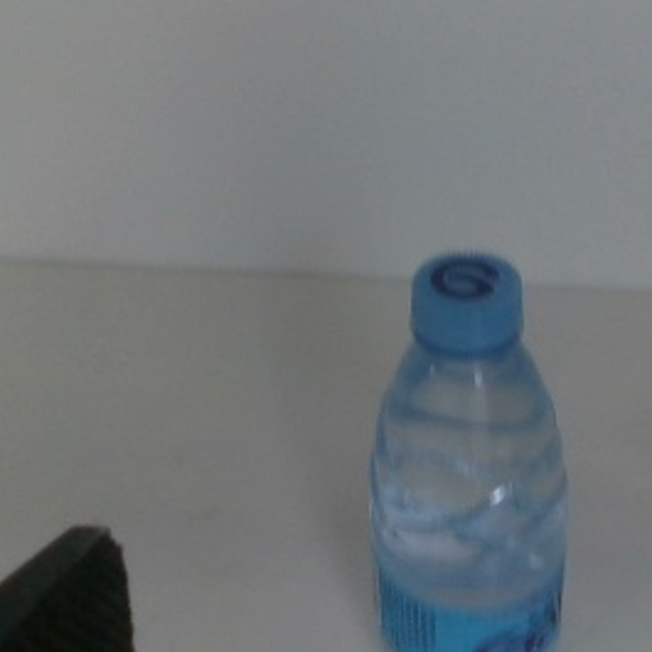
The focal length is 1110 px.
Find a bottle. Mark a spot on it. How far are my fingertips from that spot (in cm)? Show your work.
Where the fingertips would meet: at (465, 600), depth ~ 11.9 cm
Bottle: at (466, 461), depth ~ 32.2 cm
Ahead = object depth - fingertip depth = 32.2 - 11.9 = 20.3 cm
Right of the fingertips ~ 1.1 cm
Down from the fingertips ~ 1.4 cm
Distance = sqrt(ahead**2 + right**2 + down**2) = sqrt(20.3**2 + 1.1**2 + 1.4**2) = 20.4 cm
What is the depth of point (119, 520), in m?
0.46
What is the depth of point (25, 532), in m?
0.46
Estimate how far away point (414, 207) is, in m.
0.56
